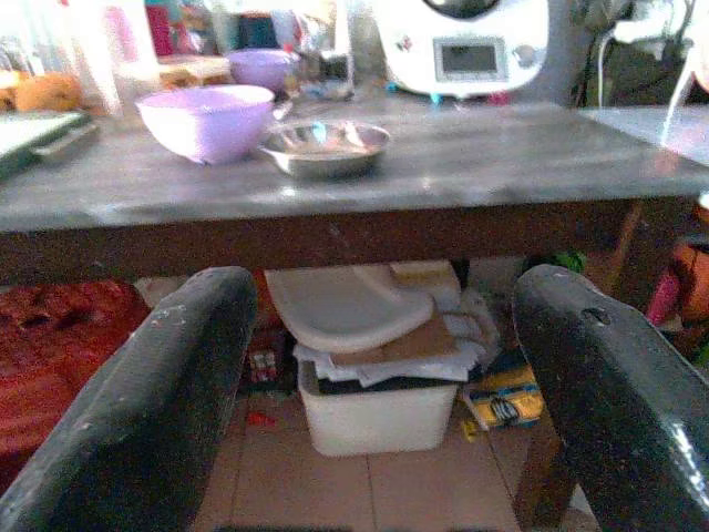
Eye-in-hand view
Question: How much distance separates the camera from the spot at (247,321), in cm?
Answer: ~9.5 cm

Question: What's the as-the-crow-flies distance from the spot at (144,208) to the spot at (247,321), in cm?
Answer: ~34.8 cm

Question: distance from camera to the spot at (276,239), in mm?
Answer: ~456 mm

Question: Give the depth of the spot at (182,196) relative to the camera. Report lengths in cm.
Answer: ~41.0 cm

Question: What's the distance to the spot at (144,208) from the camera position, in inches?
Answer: ~15.6 in

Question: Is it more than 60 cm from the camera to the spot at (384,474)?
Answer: yep

